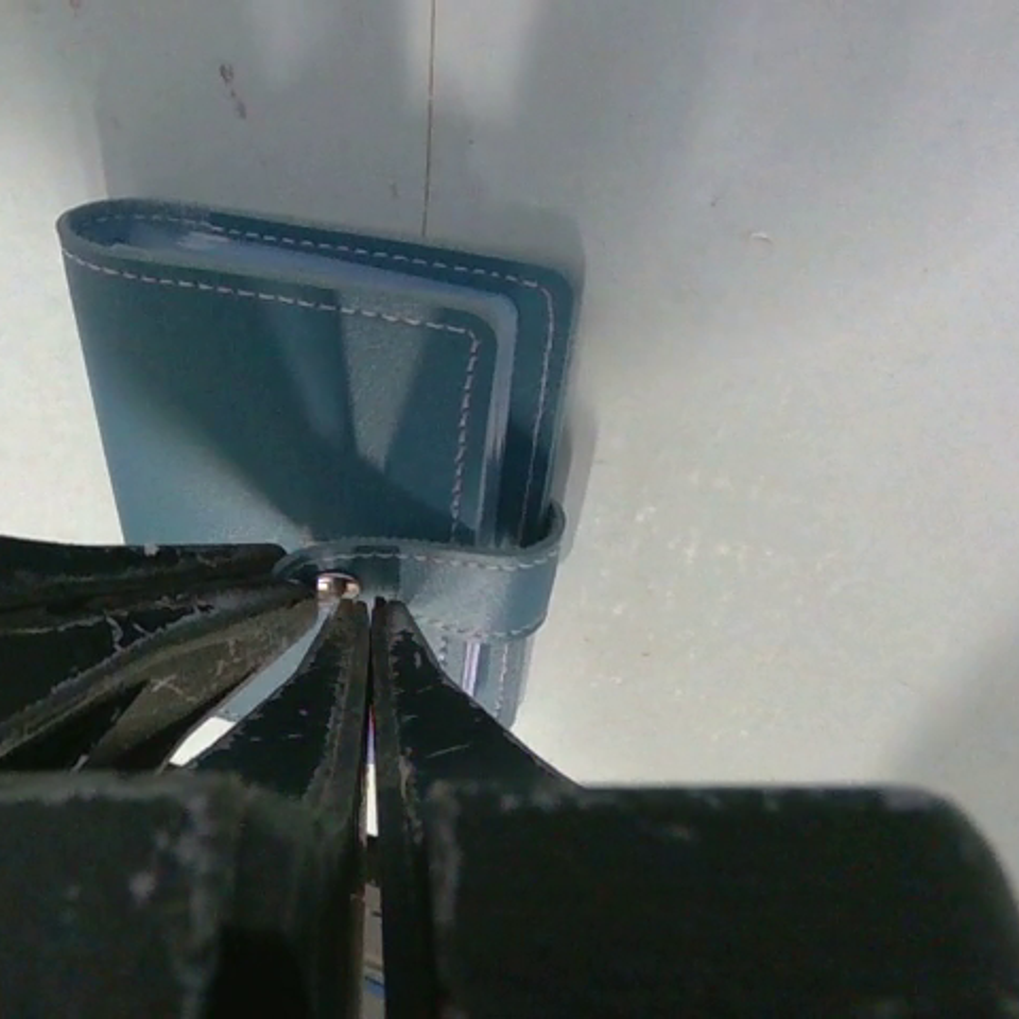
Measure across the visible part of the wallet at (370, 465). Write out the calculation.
Physical size ~ 7.7 cm
Endpoints: (97, 414), (558, 500)
Apparent size = sqrt((558 - 97)**2 + (500 - 414)**2) = 469 px
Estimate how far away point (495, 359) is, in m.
0.13
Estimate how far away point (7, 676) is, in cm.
9.5
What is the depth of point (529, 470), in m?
0.14
